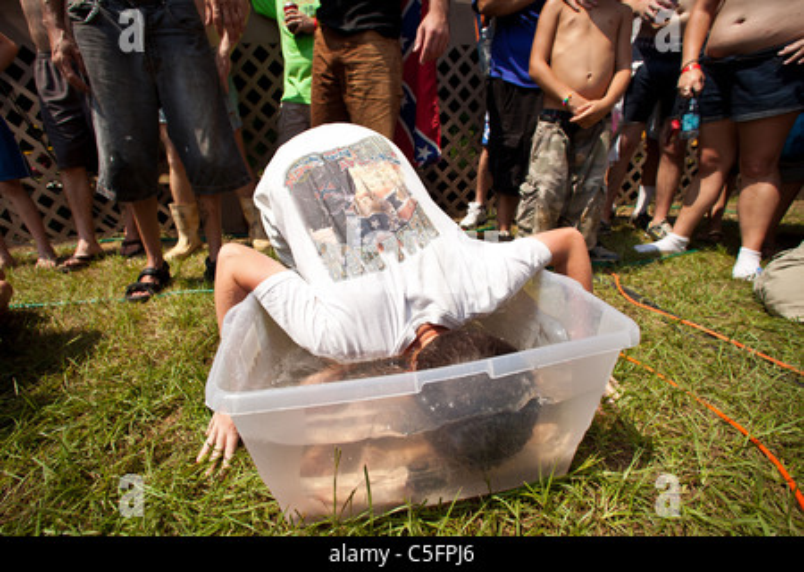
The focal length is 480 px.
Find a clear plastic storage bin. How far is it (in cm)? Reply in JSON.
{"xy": [418, 408], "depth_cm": 67.0}
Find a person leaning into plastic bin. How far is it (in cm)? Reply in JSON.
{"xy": [370, 256], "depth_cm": 84.8}
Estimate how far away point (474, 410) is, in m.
0.682
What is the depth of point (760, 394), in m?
0.975
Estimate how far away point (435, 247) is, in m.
0.868
